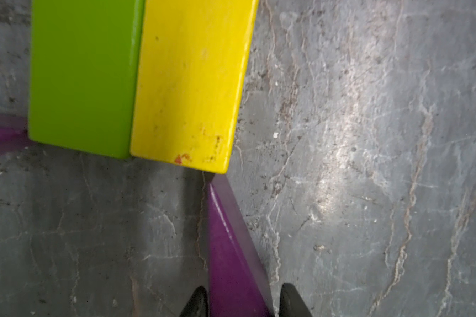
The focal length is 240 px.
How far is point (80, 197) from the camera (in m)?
0.102
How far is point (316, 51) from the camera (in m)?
0.091
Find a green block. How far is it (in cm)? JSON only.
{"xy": [89, 0], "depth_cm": 6.1}
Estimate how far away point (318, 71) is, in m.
0.093
